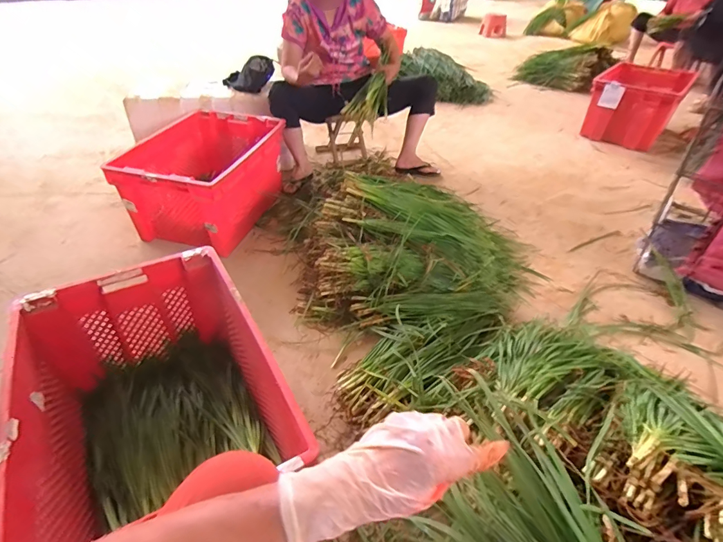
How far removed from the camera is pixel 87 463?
841mm

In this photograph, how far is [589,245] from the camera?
61.09 inches

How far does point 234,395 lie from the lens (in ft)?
2.92

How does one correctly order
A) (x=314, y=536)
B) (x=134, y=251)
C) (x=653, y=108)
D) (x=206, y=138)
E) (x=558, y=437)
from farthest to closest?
(x=653, y=108), (x=206, y=138), (x=134, y=251), (x=558, y=437), (x=314, y=536)

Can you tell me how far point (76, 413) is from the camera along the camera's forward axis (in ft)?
3.03

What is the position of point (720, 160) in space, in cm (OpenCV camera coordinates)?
(132.0, -40.7, 154.4)

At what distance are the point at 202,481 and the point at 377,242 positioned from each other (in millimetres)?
889

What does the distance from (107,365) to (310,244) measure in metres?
0.71

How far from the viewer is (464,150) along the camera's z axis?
2272mm

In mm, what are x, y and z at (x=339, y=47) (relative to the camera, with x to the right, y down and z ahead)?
(-95, -949, 1716)

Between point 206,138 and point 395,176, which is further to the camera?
point 395,176

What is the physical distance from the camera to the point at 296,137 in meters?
1.76

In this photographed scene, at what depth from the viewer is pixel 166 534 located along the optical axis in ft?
1.10

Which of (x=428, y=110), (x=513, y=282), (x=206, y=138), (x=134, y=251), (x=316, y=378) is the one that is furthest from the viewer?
(x=428, y=110)

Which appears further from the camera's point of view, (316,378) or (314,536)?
(316,378)

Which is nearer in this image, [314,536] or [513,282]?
[314,536]

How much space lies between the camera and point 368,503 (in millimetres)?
348

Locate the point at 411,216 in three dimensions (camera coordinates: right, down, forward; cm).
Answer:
(14.9, -16.4, 122.7)

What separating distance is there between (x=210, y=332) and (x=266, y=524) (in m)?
0.84

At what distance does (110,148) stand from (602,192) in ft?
8.72

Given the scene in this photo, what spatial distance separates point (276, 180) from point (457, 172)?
917 millimetres

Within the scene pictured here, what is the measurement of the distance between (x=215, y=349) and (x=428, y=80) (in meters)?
1.47

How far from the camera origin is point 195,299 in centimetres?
104.1
